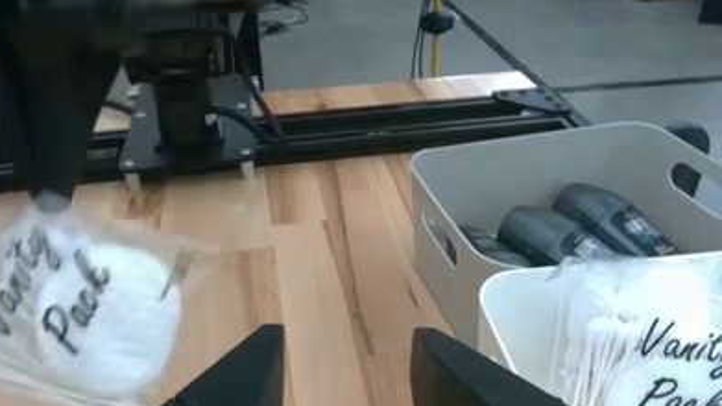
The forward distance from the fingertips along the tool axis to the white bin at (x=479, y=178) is 320 mm.
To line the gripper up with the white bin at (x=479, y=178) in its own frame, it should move 114 mm right and 48 mm down.
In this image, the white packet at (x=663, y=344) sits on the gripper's right.
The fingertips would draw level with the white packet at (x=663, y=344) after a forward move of 145 mm.
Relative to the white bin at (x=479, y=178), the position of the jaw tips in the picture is lower.
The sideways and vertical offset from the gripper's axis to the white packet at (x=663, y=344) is 155 mm right and 83 mm down.
